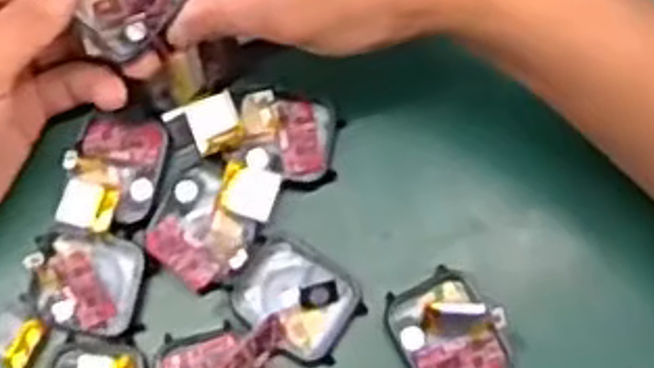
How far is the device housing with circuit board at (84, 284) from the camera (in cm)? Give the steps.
Endpoints: (24, 264), (146, 264)
True span ≈ 4.7 cm
Apparent span = 146 − 24 = 122 px
Focal length ≈ 1180 px
Depth = focal length × true span / apparent span = 1180 × 4.7 / 122 = 45.5 cm
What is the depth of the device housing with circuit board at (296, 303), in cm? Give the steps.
Endpoints: (246, 265), (344, 333)
True span ≈ 4.6 cm
Apparent span = √((344 − 246)² + (333 − 265)²) = 119 px
Depth = focal length × true span / apparent span = 1180 × 4.6 / 119 = 45.6 cm
